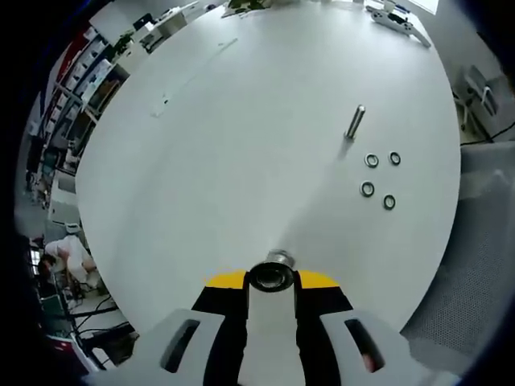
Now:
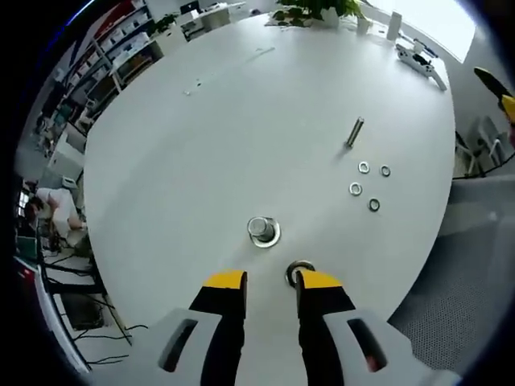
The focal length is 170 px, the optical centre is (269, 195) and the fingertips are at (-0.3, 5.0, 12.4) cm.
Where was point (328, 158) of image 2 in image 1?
[329, 156]
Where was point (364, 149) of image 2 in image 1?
[366, 138]
